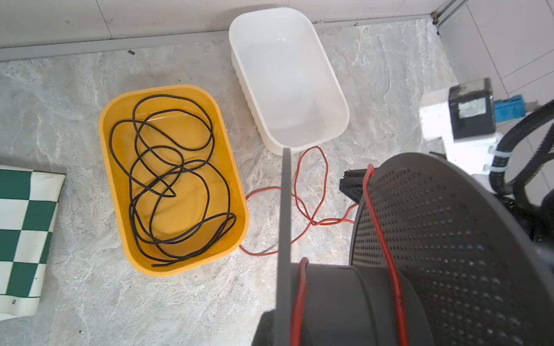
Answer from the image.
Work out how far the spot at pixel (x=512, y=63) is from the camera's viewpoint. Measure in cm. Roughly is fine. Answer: Roughly 60 cm from the viewpoint.
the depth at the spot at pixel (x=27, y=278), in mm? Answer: It's about 317 mm away.
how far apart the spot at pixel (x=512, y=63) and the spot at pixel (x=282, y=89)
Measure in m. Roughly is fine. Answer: They're about 0.55 m apart.
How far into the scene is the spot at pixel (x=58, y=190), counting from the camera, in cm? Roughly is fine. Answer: Looks like 35 cm.
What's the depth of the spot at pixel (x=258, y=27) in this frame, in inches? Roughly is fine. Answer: I'd say 19 in.
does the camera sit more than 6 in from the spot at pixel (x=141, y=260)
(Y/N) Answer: Y
